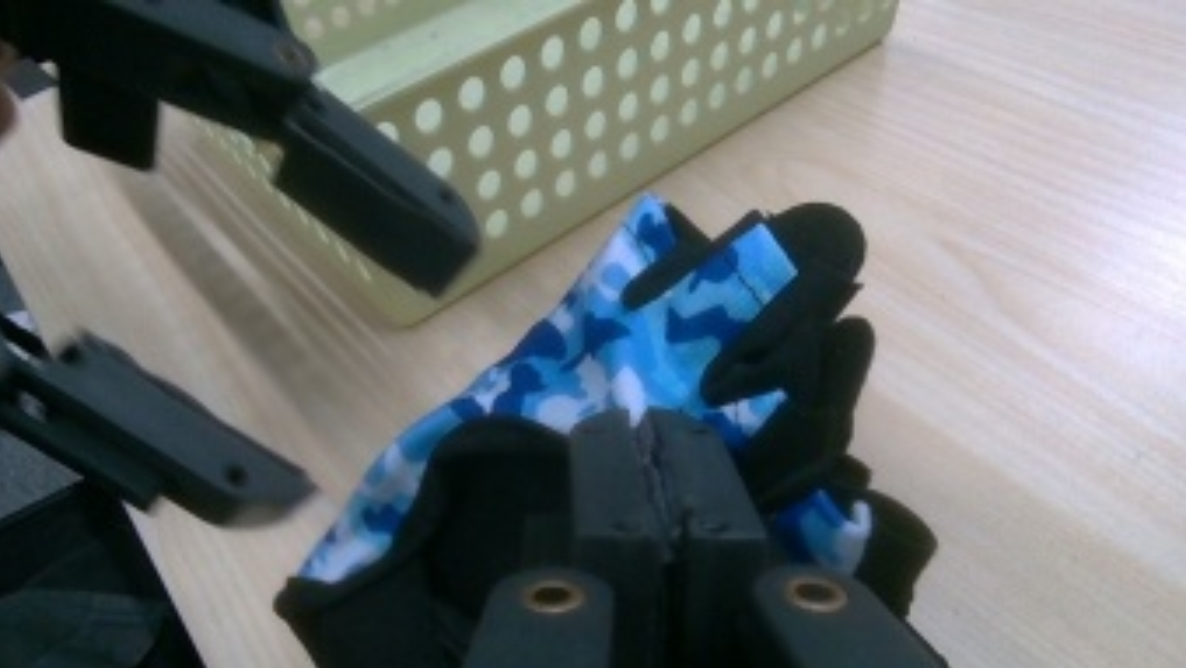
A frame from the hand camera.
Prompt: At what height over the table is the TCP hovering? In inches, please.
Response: roughly 3.4in

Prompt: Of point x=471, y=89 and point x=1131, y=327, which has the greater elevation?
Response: point x=471, y=89

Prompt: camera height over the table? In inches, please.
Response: roughly 7.2in

